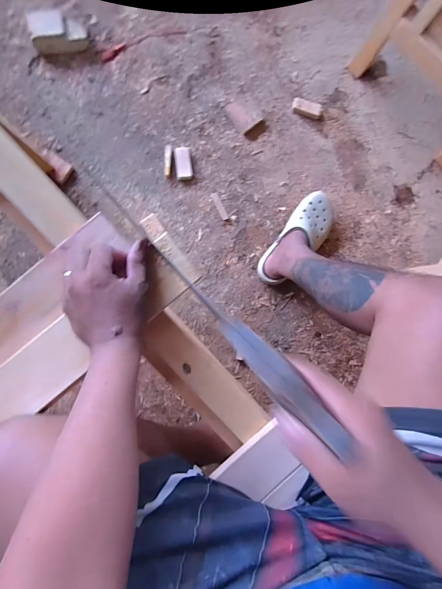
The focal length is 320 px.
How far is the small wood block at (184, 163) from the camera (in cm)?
82.1
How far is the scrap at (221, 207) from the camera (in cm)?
84.8
